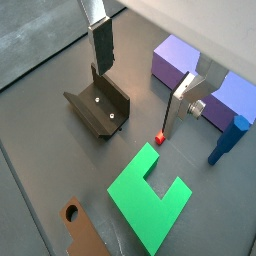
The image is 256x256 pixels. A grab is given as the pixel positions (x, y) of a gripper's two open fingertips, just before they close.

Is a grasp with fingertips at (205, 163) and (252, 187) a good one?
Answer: No

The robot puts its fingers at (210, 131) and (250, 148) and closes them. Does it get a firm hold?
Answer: Yes

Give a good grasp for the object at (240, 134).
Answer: [[218, 125], [243, 150]]

